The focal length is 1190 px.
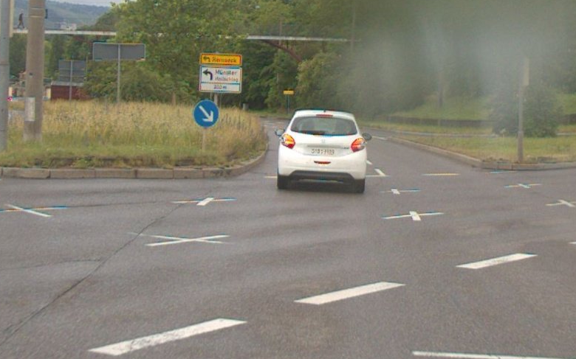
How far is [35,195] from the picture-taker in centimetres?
1798

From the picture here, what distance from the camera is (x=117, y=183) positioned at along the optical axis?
21.3 metres

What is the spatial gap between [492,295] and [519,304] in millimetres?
480

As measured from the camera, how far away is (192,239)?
547 inches

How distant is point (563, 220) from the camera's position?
1839 cm

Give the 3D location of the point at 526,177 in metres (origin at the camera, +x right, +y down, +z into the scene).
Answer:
(6.22, -0.06, 30.84)

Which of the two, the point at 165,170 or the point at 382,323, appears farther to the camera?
the point at 165,170

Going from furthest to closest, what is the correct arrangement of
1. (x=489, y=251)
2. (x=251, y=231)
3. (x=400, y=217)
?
(x=400, y=217), (x=251, y=231), (x=489, y=251)

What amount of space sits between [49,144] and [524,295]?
17.3 meters

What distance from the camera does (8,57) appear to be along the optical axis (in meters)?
23.0

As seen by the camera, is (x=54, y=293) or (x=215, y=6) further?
(x=215, y=6)

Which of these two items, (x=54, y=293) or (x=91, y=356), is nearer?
(x=91, y=356)

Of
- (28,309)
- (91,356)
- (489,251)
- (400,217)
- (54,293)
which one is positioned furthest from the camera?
(400,217)

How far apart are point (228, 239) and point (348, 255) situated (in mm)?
1794

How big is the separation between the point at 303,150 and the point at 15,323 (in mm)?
13386

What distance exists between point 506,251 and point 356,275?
114 inches

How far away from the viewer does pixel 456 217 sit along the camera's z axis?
714 inches

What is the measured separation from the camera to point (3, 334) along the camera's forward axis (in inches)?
316

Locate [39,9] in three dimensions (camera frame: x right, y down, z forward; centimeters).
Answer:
(-537, -353, 2592)

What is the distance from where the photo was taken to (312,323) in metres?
8.64

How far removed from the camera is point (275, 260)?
12.1 metres

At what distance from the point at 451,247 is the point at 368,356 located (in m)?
6.57

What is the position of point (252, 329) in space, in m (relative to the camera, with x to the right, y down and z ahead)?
(-0.24, 0.99, 8.40)
